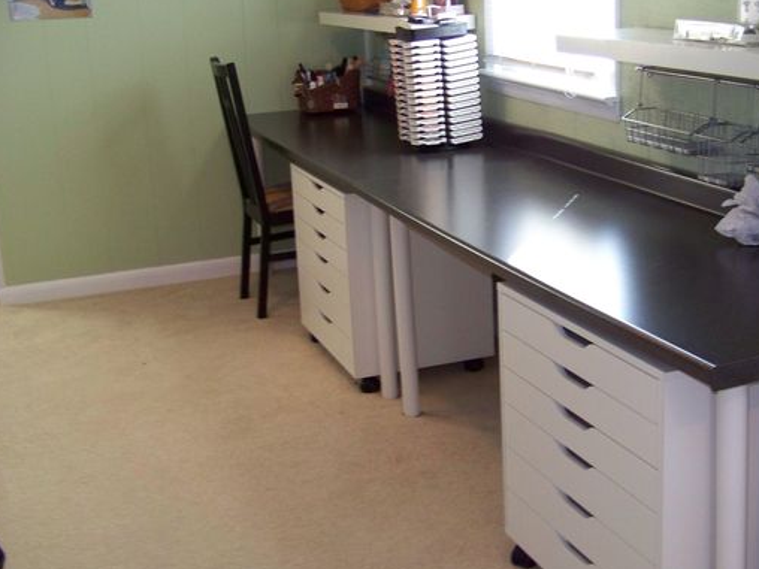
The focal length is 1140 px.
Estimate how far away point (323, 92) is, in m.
4.949
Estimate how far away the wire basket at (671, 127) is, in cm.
307.7
